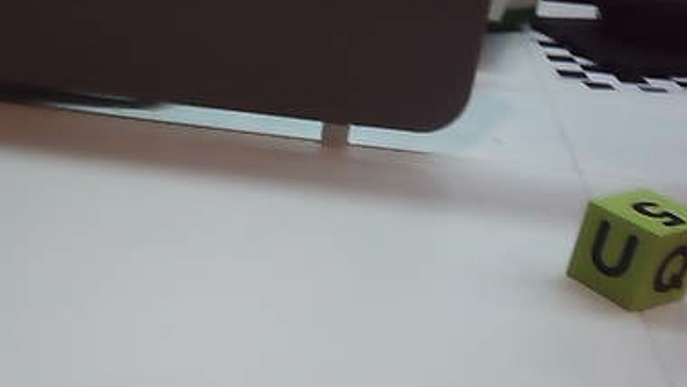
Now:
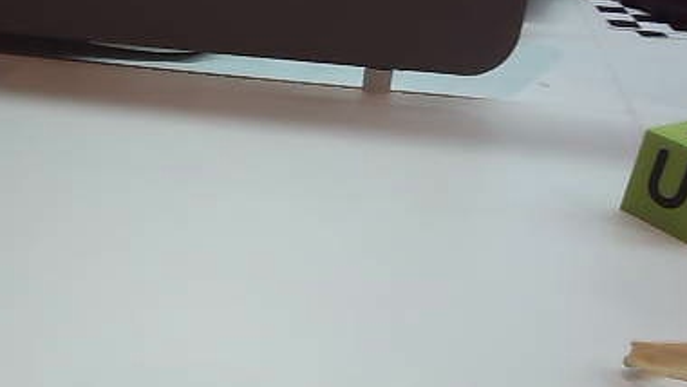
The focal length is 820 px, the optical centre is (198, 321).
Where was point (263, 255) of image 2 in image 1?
[224, 323]
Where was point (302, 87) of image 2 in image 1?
[263, 139]
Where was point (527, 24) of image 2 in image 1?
[479, 75]
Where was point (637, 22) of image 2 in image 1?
[584, 72]
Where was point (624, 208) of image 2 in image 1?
[569, 274]
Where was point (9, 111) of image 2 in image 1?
out of view
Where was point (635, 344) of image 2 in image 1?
out of view
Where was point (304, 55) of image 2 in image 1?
[265, 108]
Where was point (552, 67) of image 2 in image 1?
[503, 121]
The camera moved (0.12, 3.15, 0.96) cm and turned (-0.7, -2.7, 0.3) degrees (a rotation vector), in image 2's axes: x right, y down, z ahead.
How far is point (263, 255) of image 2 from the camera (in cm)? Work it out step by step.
Match in image 1: (224, 323)
Lens distortion: small
With the camera's turn undone = (224, 323) rotated by (0.7, 2.7, -0.3) degrees = (263, 313)
Disparity in y = 313 - 255 = 58 px
Pixels from centre = 313 - 321 = -8 px
Depth = (focal length * move down - pixels from centre * move ahead) / disparity = (820 * 3.15 - (-8) * 0.96) / 58 = (2583 - (-7.68)) / 58 = 2590.68 / 58 = 44.7 cm
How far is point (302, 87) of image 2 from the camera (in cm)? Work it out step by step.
Match in image 1: (263, 139)
Lens distortion: small
With the camera's turn undone = (263, 139) rotated by (0.7, 2.7, -0.3) degrees = (301, 127)
Disparity in y = 127 - 87 = 40 px
Pixels from centre = 127 - 321 = -194 px
Depth = (focal length * move down - pixels from centre * move ahead) / disparity = (820 * 3.15 - (-194) * 0.96) / 40 = (2583 - (-186.24)) / 40 = 2769.24 / 40 = 69.2 cm
